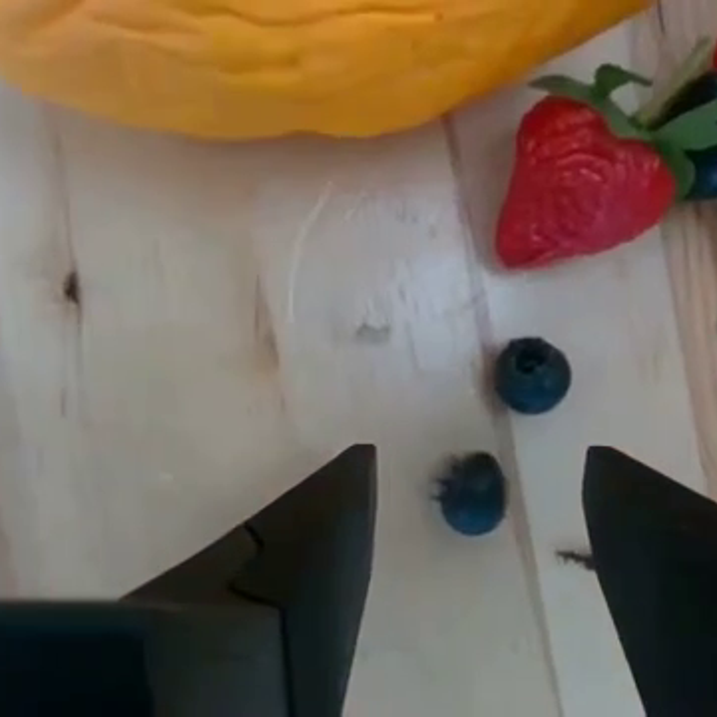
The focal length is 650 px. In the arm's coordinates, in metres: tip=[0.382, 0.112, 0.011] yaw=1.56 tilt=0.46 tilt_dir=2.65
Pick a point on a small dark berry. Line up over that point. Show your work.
Small dark berry: at (532, 367)
Where the gripper would land: (446, 458)
Gap right in the image ≈ 0.015 m
Gap up in the image ≈ 0.018 m
Image right, in the arm's axes = (cos(yaw), sin(yaw)) = (cos(1.56), sin(1.56)) = (0.011, 1.000)
Image up, in the arm's axes = (-sin(yaw), cos(yaw)) = (-1.000, 0.011)
Move = gap right × image right + gap up × image up = 0.015 × (0.011, 1.000) + 0.018 × (-1.000, 0.011) = (-0.018, 0.015) m
Goal = tip + move = (0.382, 0.112) + (-0.018, 0.015) = (0.364, 0.127) m
Distance to move = √((-0.018)² + 0.015²) = 0.023 m
Already lined up (within 0.02 m)? 0.023 ≥ 0.02, so no
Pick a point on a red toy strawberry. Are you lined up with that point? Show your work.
Red toy strawberry: at (604, 170)
Where the gripper would land: (446, 458)
Gap right in the image ≈ 0.021 m
Gap up in the image ≈ 0.052 m
Image right, in the arm's axes = (cos(yaw), sin(yaw)) = (cos(1.56), sin(1.56)) = (0.011, 1.000)
Image up, in the arm's axes = (-sin(yaw), cos(yaw)) = (-1.000, 0.011)
Move = gap right × image right + gap up × image up = 0.021 × (0.011, 1.000) + 0.052 × (-1.000, 0.011) = (-0.052, 0.022) m
Goal = tip + move = (0.382, 0.112) + (-0.052, 0.022) = (0.330, 0.134) m
Distance to move = √((-0.052)² + 0.022²) = 0.056 m
Lined up (within 0.02 m)? 0.056 ≥ 0.02, so no
